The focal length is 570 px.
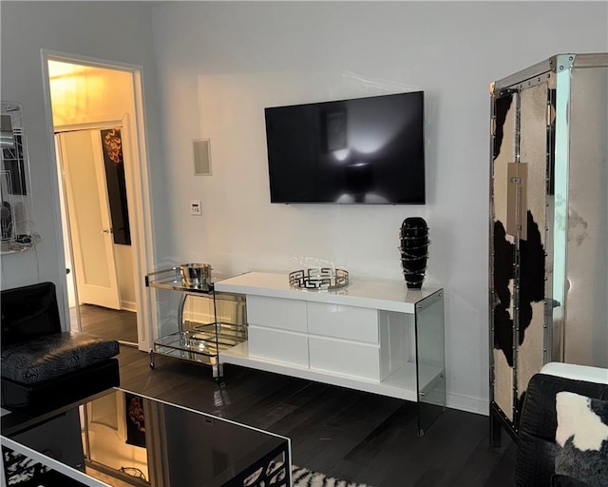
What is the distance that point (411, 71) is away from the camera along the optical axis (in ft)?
10.9

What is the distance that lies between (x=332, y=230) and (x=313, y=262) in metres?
0.28

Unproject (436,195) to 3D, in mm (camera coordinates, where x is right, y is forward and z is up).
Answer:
(774, 3326, 280)

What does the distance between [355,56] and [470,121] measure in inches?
33.2

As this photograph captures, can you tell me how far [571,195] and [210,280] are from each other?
2588 mm

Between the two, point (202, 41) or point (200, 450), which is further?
point (202, 41)

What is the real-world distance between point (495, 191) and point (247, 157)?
1954mm

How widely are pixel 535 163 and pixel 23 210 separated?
9.95 ft

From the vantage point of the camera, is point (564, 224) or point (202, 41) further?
point (202, 41)

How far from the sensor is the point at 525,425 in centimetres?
175

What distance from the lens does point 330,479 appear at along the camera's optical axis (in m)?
2.67

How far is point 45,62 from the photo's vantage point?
3.74m

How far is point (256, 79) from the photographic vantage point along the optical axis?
3.98 m

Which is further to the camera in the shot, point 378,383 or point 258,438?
point 378,383

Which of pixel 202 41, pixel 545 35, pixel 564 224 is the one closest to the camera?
pixel 564 224

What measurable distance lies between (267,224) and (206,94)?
1101mm

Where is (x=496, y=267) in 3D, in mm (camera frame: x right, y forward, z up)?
(943, 2791, -119)

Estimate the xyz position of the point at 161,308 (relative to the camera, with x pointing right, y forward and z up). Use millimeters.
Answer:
(-1169, 4688, -536)

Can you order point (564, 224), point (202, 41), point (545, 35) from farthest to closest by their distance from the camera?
point (202, 41), point (545, 35), point (564, 224)

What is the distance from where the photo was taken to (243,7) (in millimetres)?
3969

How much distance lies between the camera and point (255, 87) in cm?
400

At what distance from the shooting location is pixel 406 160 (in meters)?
3.33

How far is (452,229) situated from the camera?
330 cm
